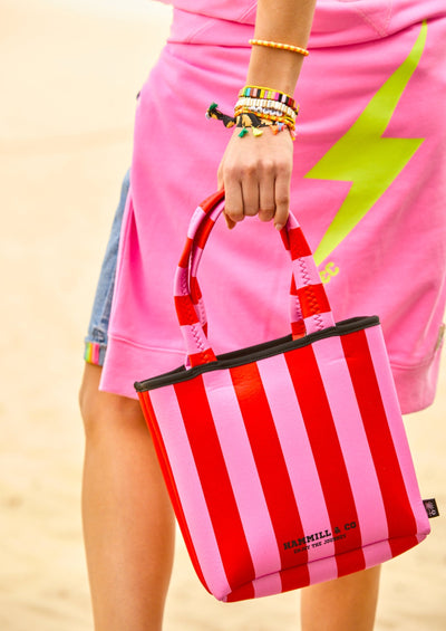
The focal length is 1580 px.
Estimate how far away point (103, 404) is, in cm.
187.3
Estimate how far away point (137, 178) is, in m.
1.809
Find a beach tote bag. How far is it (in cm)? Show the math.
Location: (282, 441)
Edges: (219, 193), (316, 582)
Span in the image = sqrt((316 - 219)**2 + (582 - 193)**2) = 401 px
True span ~ 41.0 cm
Distance = focal length * true span / span in the image = 1580 * 41.0 / 401 = 161.5 cm
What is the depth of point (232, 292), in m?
1.782
